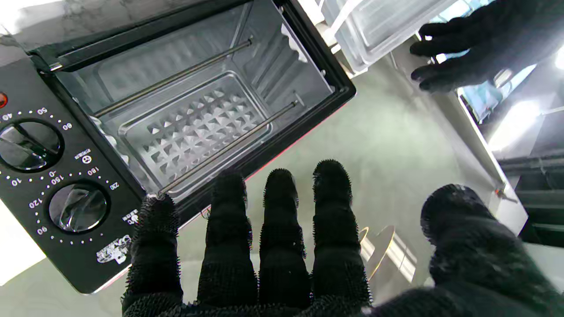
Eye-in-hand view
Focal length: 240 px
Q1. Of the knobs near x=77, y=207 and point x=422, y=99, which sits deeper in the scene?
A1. point x=422, y=99

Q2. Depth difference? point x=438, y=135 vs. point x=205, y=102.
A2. about 0.699m

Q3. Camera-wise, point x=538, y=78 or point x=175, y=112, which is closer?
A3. point x=175, y=112

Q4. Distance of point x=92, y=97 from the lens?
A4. about 0.274m

